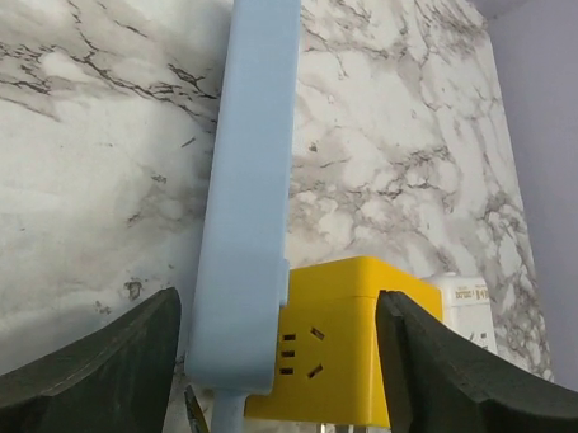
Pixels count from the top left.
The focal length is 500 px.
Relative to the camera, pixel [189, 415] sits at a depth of 17.2cm.
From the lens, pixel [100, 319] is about 16.1cm away.
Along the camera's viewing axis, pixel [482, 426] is 6.6cm out.
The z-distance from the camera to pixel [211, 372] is 14.7cm.
